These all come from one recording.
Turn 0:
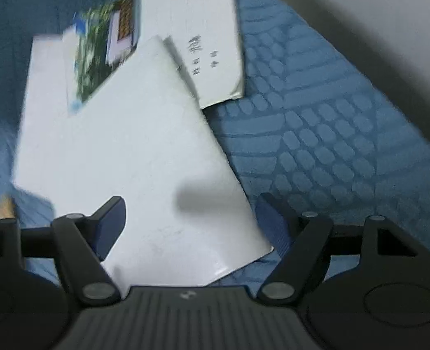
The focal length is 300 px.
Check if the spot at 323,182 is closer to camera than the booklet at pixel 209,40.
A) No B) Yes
B)
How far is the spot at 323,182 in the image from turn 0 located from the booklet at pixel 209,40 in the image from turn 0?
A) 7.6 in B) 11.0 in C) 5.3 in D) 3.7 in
C)
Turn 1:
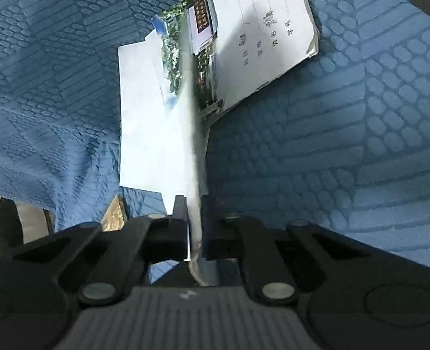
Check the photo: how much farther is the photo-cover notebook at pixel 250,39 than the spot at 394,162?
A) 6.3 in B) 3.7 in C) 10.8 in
B)
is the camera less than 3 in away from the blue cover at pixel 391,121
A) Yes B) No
B)
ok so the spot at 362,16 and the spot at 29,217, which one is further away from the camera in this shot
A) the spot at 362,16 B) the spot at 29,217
B)
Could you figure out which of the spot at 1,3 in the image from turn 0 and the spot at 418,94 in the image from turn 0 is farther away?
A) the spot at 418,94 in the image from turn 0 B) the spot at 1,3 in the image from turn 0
A)
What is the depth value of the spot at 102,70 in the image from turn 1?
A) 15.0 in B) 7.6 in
A)
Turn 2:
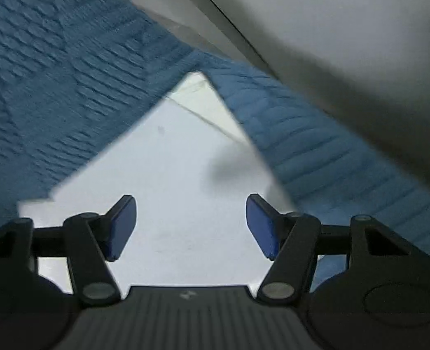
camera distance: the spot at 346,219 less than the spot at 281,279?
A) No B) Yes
A)
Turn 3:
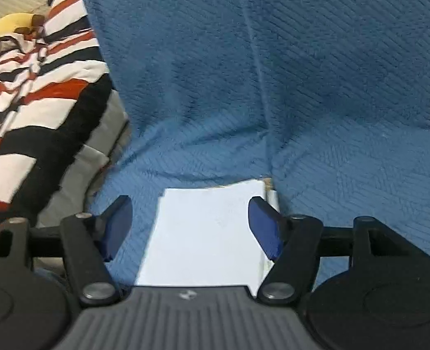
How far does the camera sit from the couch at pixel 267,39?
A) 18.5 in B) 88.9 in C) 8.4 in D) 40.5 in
A)
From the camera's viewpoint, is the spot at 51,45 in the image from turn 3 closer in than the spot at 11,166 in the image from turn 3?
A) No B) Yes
A)
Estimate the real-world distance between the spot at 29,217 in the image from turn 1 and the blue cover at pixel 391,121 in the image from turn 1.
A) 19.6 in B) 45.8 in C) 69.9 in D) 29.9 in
D)
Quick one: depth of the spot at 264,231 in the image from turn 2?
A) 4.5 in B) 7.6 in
A)
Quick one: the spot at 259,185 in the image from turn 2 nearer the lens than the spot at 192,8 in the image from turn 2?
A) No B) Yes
B)
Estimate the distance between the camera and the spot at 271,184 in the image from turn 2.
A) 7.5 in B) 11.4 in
A)
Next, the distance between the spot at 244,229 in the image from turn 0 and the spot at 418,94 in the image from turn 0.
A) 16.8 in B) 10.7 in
B)
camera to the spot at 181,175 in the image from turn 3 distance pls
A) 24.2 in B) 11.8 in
A)
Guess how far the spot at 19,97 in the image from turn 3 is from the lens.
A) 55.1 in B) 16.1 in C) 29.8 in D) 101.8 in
C)
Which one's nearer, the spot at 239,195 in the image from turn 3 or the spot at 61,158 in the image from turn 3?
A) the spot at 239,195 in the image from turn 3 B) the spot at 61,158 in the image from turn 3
A)
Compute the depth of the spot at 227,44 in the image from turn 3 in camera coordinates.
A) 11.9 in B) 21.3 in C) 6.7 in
B)
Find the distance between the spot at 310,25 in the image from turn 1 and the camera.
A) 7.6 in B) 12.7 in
A)
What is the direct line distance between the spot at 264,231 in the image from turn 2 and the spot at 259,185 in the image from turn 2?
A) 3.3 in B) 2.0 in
A)
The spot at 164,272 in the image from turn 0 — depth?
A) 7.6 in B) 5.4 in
A)
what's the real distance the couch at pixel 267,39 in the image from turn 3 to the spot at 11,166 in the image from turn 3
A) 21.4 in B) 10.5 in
A)
